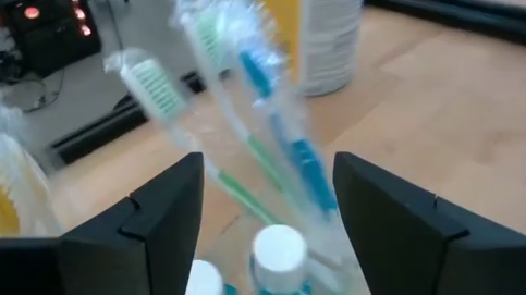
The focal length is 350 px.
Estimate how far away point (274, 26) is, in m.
0.354
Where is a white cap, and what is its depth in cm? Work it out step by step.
Pixel: (281, 252)
Edge pixels: (254, 259), (307, 259)
Size in the image = 307 - 254 = 53 px
True size ≈ 2.2 cm
Distance = focal length · true size / size in the image = 350 · 2.2 / 53 = 14.5 cm
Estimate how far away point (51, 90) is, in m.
2.015
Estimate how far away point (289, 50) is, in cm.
35.8
